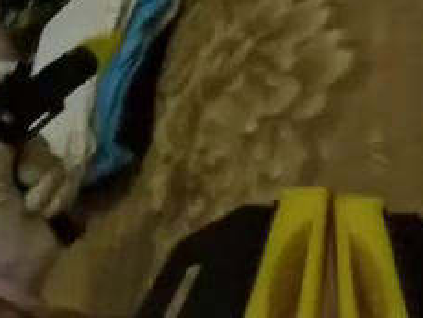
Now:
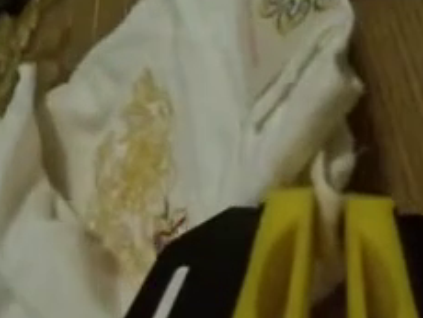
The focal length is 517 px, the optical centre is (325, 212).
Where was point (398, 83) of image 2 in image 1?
out of view
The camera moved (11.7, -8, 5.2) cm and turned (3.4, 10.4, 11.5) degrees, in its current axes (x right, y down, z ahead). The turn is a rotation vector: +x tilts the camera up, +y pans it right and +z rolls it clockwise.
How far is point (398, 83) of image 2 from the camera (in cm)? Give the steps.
In image 1: out of view, so can't triangulate
Depth ≈ 28.7 cm
